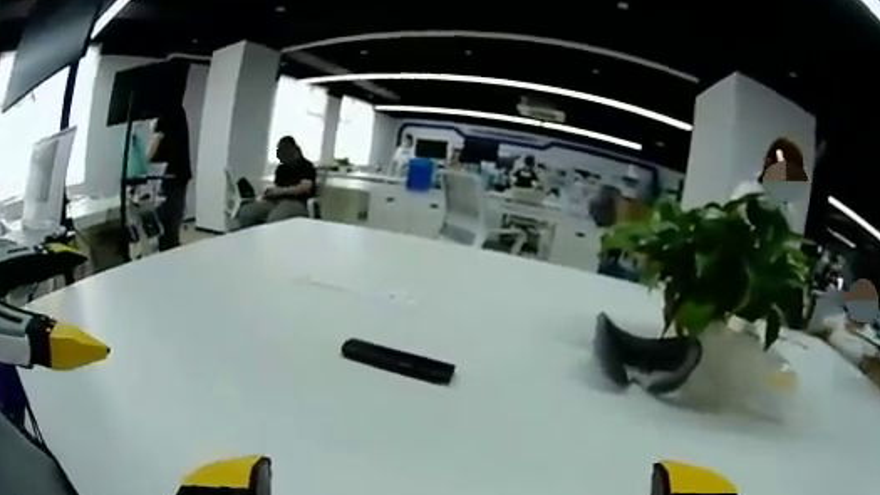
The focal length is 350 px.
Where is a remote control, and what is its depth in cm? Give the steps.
Pixel: (398, 361)
Edges: (342, 347), (453, 376)
Size in the image = sqrt((453 - 342)**2 + (376 - 347)**2) = 115 px
True size ~ 14.7 cm
Distance = focal length * true size / size in the image = 350 * 14.7 / 115 = 44.7 cm
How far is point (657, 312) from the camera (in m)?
0.811
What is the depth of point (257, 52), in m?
3.151
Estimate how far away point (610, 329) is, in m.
0.473
